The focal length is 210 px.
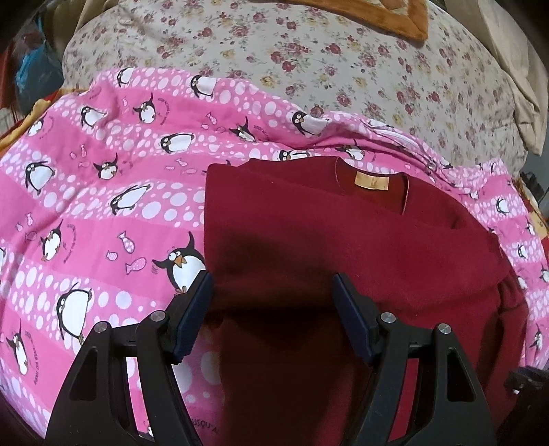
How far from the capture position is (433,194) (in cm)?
23.3

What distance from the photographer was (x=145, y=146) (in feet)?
0.91

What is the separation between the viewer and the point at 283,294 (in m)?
0.12

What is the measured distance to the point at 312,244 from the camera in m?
0.14

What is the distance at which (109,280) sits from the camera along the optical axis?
0.13 m

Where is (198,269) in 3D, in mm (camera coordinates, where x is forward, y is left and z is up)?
(154, 57, -34)

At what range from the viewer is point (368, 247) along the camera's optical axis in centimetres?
14.7

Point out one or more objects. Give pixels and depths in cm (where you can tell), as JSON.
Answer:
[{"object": "pink penguin blanket", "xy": [103, 192], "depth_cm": 20.9}, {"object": "dark red sweater", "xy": [343, 240]}]

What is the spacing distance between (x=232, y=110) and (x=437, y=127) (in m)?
0.44

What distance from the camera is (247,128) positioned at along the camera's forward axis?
0.32 meters

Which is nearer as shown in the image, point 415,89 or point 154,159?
point 154,159

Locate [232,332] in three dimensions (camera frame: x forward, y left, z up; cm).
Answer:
(11.1, 2.3, -6.3)

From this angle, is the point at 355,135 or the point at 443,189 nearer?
the point at 355,135

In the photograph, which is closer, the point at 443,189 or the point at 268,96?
the point at 268,96

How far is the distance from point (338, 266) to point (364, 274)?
20 mm

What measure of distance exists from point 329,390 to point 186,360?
0.293ft

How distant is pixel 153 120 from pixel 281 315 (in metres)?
0.36

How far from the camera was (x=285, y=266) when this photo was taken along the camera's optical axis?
0.13 metres
